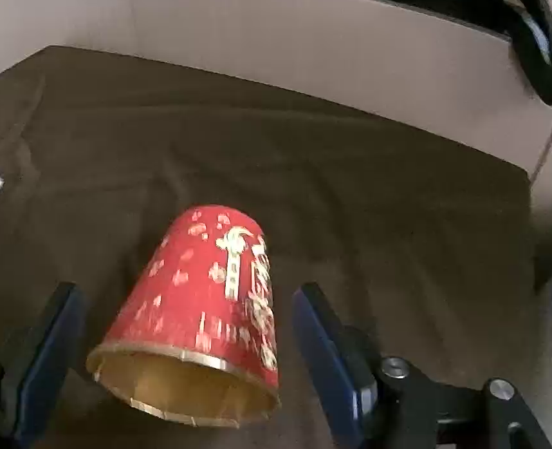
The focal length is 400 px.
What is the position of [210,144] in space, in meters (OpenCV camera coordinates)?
(-0.049, -0.061, 0.295)

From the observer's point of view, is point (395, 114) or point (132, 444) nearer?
point (132, 444)

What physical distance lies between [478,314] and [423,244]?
0.058 meters

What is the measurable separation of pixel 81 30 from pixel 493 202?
500 mm

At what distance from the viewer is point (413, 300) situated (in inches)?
8.39

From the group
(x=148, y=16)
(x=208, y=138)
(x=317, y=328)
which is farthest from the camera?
(x=148, y=16)

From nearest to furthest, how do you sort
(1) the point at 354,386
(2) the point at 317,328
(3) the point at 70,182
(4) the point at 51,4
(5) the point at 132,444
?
(1) the point at 354,386, (2) the point at 317,328, (5) the point at 132,444, (3) the point at 70,182, (4) the point at 51,4

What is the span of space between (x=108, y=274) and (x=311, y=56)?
25.1cm

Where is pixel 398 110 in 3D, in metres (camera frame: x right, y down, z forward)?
(0.111, -0.096, 0.329)

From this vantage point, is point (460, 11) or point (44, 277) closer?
point (44, 277)

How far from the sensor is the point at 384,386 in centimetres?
7.8

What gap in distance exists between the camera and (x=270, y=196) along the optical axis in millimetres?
260

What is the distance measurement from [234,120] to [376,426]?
0.283 m

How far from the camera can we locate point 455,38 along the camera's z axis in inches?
10.37

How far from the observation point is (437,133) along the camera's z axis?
1.066 ft

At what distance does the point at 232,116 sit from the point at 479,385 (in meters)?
0.270

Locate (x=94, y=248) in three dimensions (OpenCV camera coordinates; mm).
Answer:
(-108, 16, 220)

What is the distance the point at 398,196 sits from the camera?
26.9cm

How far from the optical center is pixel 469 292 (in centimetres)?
21.9

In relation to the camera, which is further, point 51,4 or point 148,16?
point 51,4

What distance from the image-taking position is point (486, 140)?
30.6 cm

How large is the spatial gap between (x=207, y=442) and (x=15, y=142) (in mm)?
292

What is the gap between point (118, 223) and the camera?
236mm
